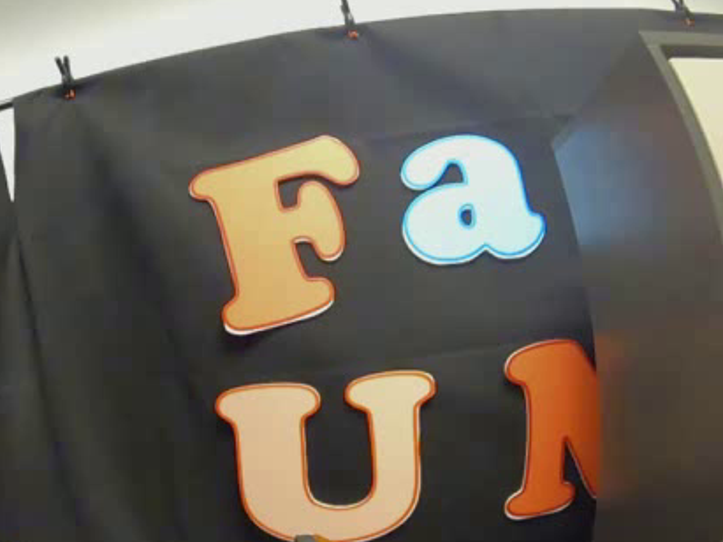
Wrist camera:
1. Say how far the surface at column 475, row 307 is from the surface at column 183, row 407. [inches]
Around 20.2 in.
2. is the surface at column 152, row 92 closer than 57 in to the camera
Yes.
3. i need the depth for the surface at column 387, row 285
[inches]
Around 35.0 in.
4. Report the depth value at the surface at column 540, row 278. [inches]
Around 34.6 in.
